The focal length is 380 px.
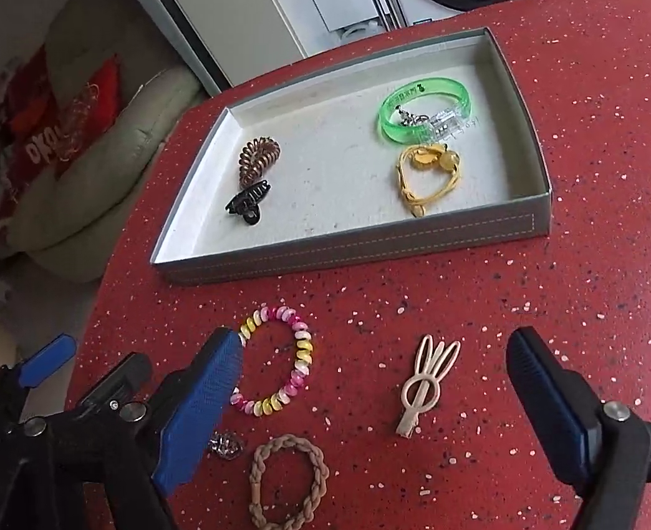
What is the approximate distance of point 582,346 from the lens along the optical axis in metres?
0.155

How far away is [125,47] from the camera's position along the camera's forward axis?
119.3cm

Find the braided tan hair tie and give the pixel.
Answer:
(289,485)

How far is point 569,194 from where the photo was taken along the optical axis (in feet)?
0.651

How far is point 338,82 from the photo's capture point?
35.4 cm

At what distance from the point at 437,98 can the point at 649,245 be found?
0.210 meters

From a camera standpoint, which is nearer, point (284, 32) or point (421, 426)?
point (421, 426)

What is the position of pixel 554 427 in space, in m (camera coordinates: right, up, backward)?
(0.052, -0.040, -0.073)

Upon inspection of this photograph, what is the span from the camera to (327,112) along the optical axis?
358mm

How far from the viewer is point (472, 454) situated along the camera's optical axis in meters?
0.156

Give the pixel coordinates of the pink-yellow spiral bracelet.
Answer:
(274,364)

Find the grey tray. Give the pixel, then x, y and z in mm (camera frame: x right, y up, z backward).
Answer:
(358, 248), at (20, 10, -227)

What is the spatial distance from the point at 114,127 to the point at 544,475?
1.214m

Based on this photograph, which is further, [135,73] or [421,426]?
[135,73]

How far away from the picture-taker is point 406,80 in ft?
1.091

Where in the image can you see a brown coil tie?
(259, 161)

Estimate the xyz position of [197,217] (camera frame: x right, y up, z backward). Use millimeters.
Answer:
(-121, 43, -348)

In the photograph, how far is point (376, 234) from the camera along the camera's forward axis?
211mm

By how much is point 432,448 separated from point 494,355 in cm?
5.6

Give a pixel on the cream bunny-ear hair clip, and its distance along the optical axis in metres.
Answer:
(426,382), 0.182 metres

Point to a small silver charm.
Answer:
[226,446]

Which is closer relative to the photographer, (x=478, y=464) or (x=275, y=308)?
(x=478, y=464)

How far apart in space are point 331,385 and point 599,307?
15.1cm
